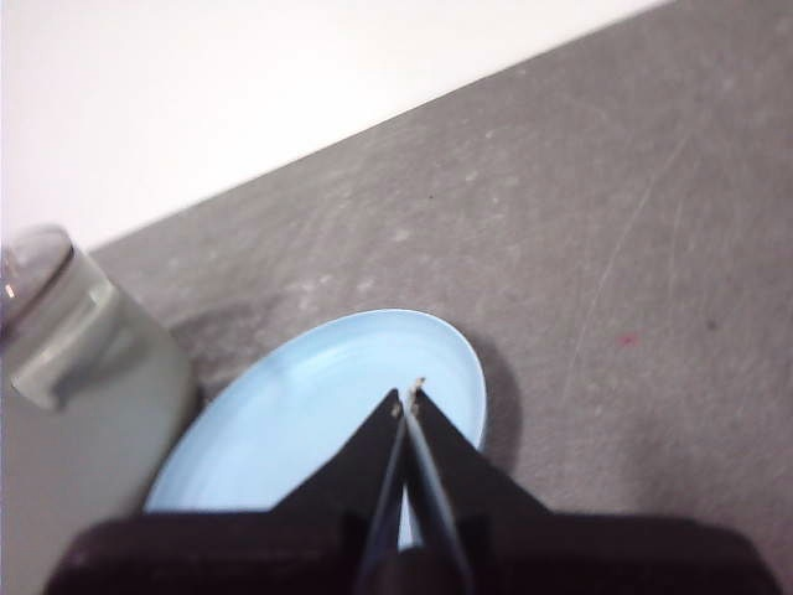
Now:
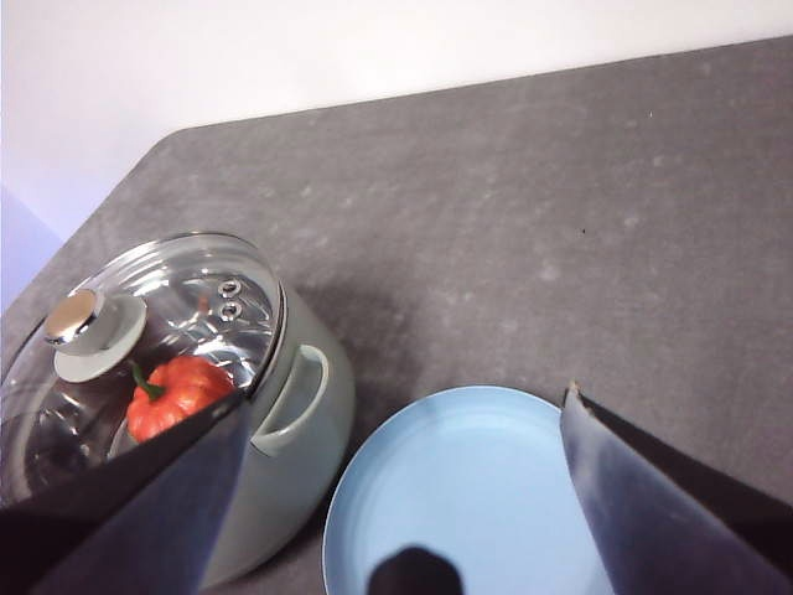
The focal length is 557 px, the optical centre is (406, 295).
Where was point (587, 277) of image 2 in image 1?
[436, 225]
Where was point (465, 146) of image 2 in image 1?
[323, 183]
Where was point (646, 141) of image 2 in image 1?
[478, 126]
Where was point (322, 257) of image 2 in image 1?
[182, 302]
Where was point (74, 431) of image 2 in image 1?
out of view
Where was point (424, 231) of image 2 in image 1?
[284, 248]
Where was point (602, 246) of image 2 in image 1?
[448, 200]
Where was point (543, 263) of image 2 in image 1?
[395, 230]
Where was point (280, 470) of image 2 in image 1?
[61, 432]
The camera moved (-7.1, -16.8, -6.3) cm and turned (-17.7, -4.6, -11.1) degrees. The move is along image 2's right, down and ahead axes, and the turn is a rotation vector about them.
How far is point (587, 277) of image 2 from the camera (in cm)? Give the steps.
Same point in image 1: (436, 225)
Lens distortion: small
Corrected for the turn = (436, 225) rotated by (17.7, 4.6, 11.1) degrees = (518, 49)
Parallax in y = 49 − 277 = -228 px
Pixels from centre = 49 − 295 = -246 px
Depth = (focal length × move down − pixels from centre × move ahead) ÷ parallax = (557 × (-16.8) − (-246) × (-6.3)) ÷ (-228) = (-9357.6 − 1549.8) ÷ (-228) = -10907.4 ÷ (-228) = 47.8 cm
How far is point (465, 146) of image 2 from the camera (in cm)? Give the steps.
Same point in image 1: (323, 183)
Lens distortion: small
Corrected for the turn = (323, 183) rotated by (17.7, 4.6, 11.1) degrees = (405, -24)
Parallax in y = -24 − 146 = -170 px
Pixels from centre = -24 − 295 = -319 px
Depth = (focal length × move down − pixels from centre × move ahead) ÷ parallax = (557 × (-16.8) − (-319) × (-6.3)) ÷ (-170) = (-9357.6 − 2009.7) ÷ (-170) = -11367.3 ÷ (-170) = 66.9 cm
